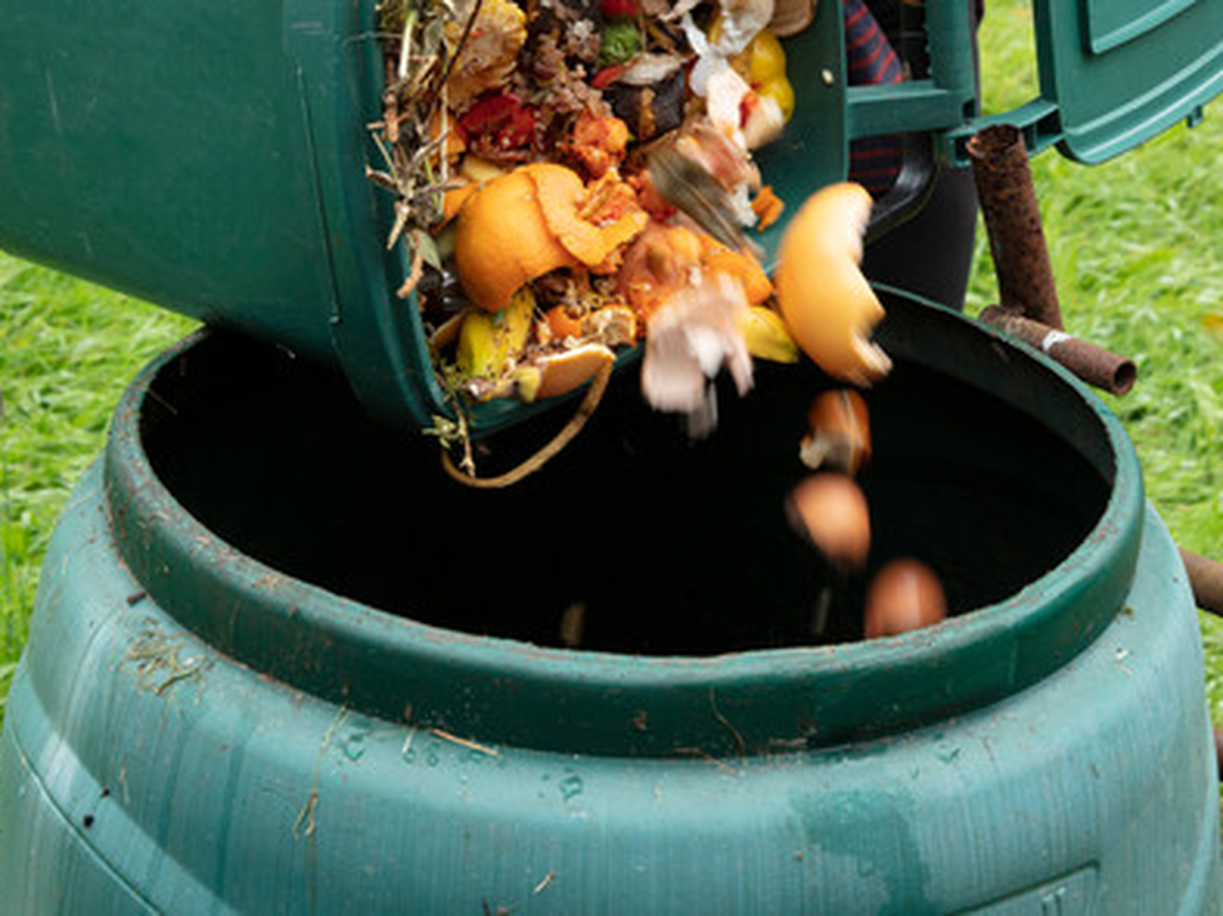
The longest visible dimension of the orange peel seen at (830, 284) is 75 mm.
The camera is separated from the orange peel seen at (830, 284) by 1025 mm.
